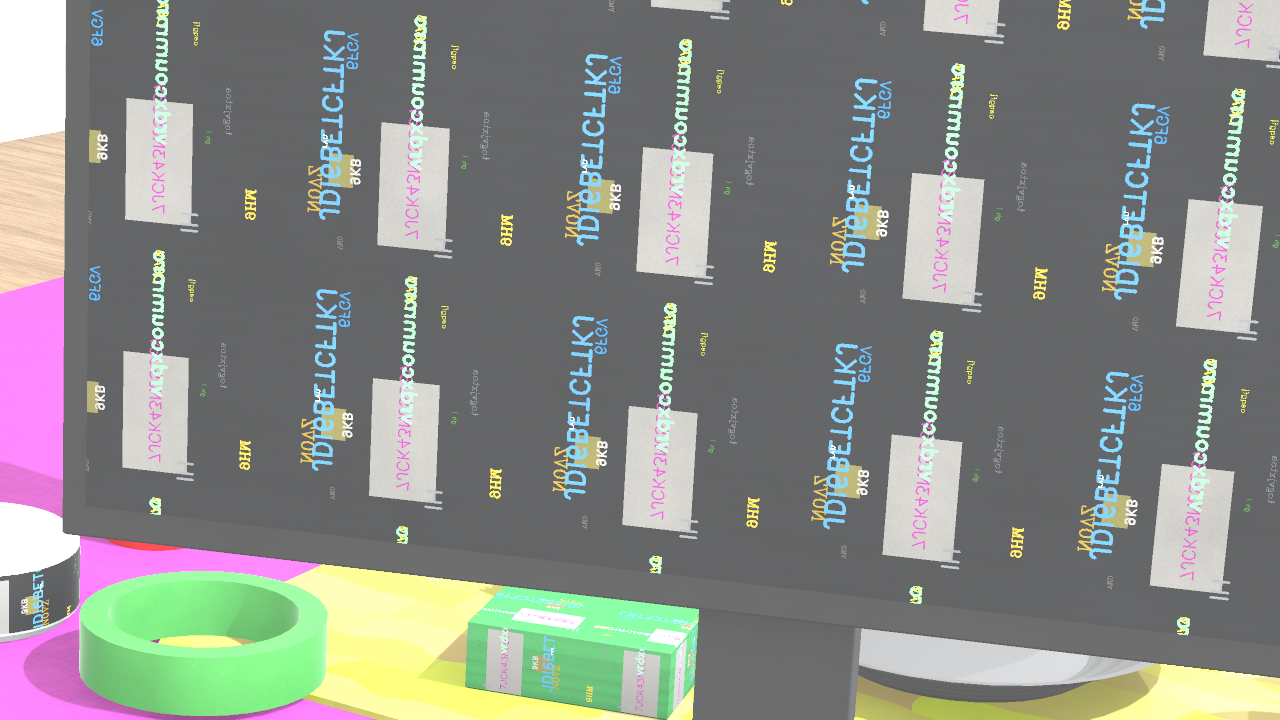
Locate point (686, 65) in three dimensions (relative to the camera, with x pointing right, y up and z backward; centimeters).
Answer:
(1.6, 9.8, -112.9)

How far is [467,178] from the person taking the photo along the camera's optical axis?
1155 millimetres

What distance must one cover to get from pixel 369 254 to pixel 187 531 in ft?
0.414

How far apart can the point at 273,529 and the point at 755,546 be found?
0.174 m

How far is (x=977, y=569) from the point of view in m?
1.156

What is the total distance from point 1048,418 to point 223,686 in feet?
1.177

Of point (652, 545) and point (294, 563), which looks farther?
point (294, 563)

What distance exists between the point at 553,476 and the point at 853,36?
18.8 cm

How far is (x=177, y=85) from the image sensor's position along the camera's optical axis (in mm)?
1166

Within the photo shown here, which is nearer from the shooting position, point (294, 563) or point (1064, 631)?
point (1064, 631)

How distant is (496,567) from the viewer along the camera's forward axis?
1.191m

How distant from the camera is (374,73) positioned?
3.777 ft

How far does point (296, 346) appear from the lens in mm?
1183

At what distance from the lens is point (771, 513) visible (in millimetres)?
1165

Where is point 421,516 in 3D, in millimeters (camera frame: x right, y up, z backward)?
(-77, -55, -1191)

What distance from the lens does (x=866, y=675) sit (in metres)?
1.373

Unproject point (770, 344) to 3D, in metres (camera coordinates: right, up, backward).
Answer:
(0.044, 0.005, -1.149)

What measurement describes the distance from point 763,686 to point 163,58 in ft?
0.993

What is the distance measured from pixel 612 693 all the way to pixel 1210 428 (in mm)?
307

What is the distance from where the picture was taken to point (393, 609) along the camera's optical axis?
1432 millimetres
